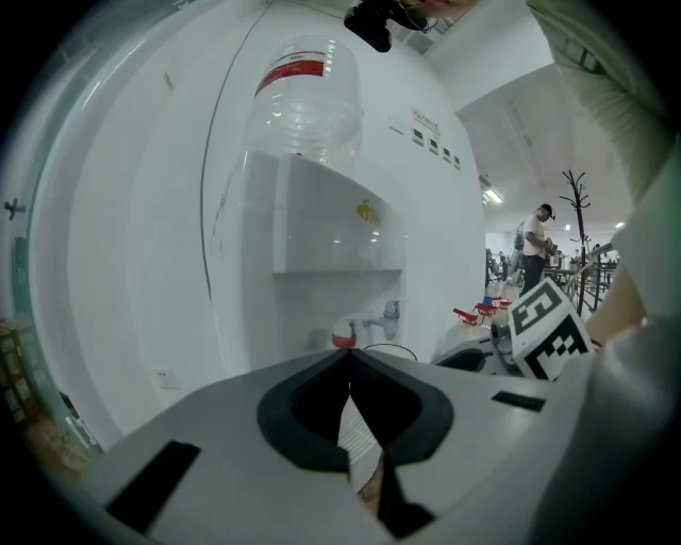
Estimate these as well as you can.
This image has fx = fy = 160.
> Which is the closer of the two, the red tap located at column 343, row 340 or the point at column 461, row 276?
The red tap located at column 343, row 340
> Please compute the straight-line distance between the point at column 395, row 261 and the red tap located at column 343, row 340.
16.9 centimeters
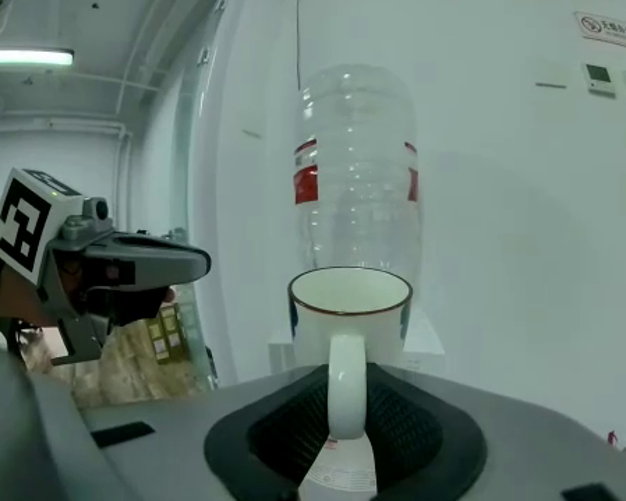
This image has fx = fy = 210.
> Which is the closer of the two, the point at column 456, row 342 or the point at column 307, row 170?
The point at column 307, row 170
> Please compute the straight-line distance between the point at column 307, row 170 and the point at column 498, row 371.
67.3 centimeters
